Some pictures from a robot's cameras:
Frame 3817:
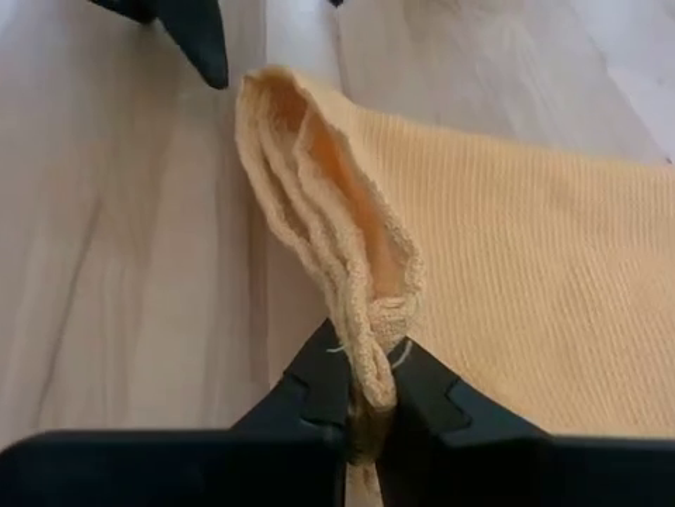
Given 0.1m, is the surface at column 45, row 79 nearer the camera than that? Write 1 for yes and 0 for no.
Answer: 0
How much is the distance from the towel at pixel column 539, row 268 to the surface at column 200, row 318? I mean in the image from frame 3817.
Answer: 0.139m
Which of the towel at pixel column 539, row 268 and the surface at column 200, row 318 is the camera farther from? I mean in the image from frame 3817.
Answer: The towel at pixel column 539, row 268
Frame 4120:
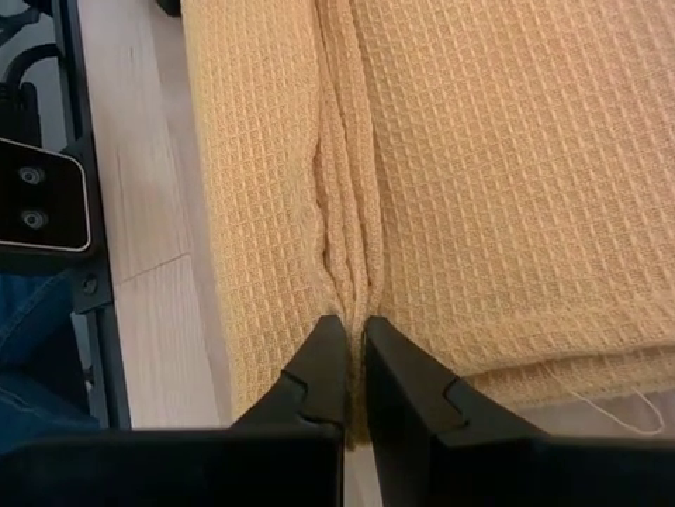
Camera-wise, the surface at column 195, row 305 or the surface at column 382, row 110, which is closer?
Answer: The surface at column 382, row 110
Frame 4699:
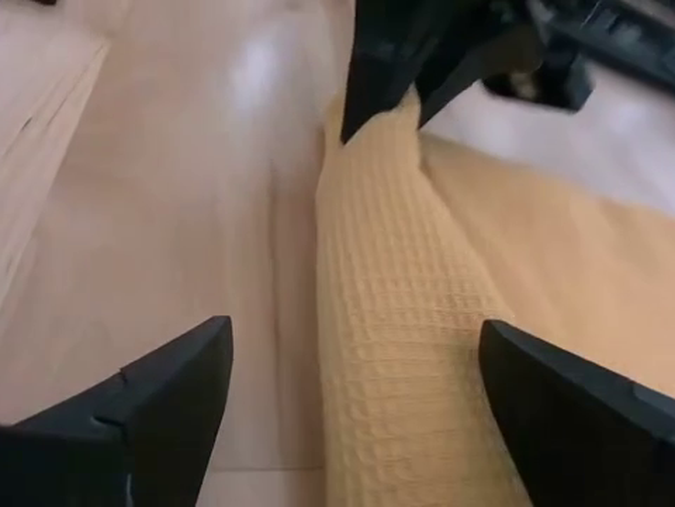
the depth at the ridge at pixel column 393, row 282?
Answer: 0.125m
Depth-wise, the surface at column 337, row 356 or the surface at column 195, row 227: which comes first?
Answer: The surface at column 337, row 356
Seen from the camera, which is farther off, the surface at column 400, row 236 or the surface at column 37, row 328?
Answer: The surface at column 400, row 236
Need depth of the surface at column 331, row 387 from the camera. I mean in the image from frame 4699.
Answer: 0.111m
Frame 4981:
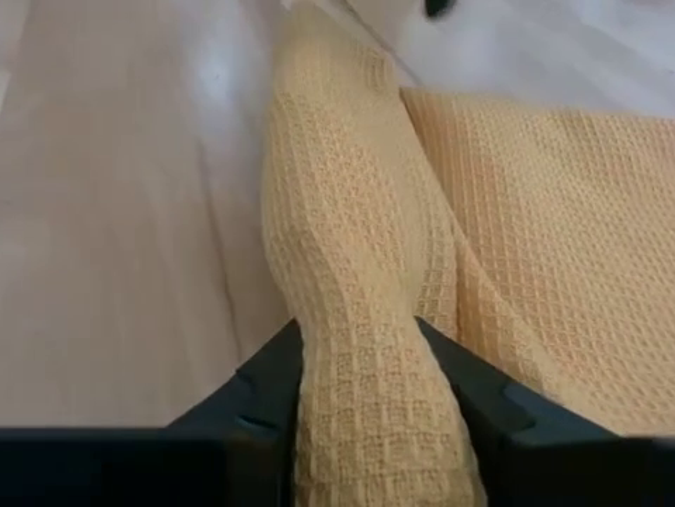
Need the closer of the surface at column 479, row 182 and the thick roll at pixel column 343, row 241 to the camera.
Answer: The thick roll at pixel column 343, row 241
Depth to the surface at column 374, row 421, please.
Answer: 0.067m
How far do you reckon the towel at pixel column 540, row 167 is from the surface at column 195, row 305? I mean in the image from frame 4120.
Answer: 0.121m
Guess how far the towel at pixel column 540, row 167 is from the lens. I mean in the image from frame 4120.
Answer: 0.119m
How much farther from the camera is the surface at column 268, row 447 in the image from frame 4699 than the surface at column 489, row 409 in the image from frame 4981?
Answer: 0.040m
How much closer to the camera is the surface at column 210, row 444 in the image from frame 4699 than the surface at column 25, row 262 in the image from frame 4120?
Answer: 0.076m
